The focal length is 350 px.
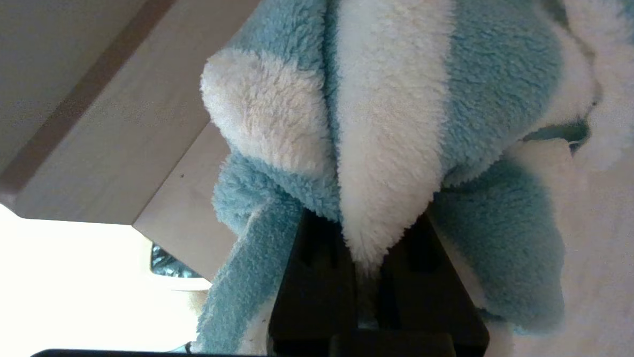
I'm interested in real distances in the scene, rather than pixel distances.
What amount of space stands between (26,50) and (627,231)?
59.6 centimetres

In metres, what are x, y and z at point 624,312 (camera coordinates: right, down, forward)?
(0.363, 0.158, 0.396)

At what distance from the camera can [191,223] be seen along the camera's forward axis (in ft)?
1.207

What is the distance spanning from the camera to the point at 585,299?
396mm

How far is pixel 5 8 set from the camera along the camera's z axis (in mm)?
168

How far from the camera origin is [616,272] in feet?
1.322

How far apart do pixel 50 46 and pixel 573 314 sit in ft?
1.783

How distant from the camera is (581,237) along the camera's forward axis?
0.407 meters

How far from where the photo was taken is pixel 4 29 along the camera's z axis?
0.174m

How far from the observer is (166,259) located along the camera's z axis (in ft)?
1.220

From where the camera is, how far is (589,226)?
0.410 meters

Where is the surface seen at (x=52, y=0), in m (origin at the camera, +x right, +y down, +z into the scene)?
(-0.138, -0.093, 0.184)

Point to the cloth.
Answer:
[389, 114]

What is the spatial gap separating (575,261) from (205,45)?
471 millimetres

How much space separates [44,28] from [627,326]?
607mm
